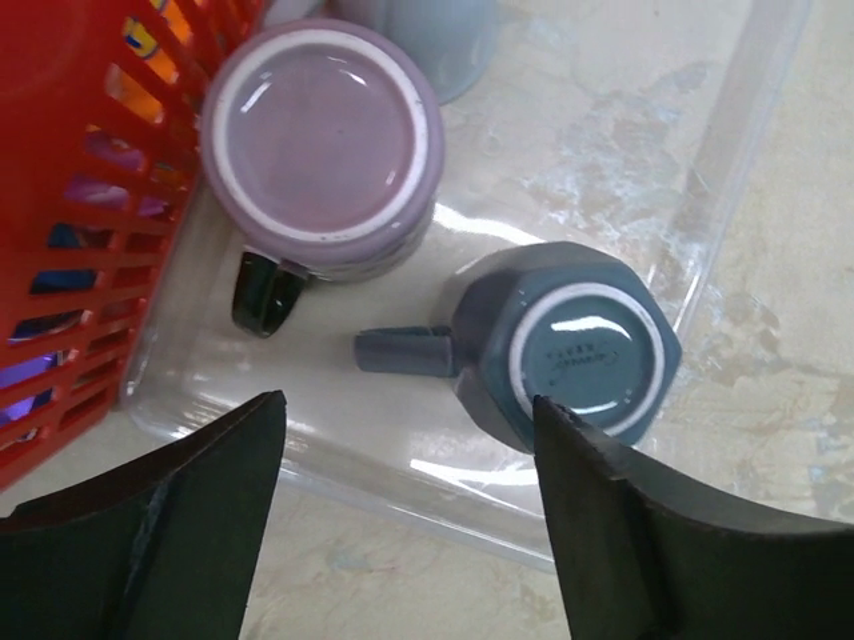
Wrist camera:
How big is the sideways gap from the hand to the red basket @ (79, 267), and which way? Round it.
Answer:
Should be 10 centimetres left.
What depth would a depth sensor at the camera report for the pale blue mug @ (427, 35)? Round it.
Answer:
Close to 20 centimetres.
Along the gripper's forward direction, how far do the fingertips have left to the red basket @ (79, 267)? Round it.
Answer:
That'd be 4 centimetres.
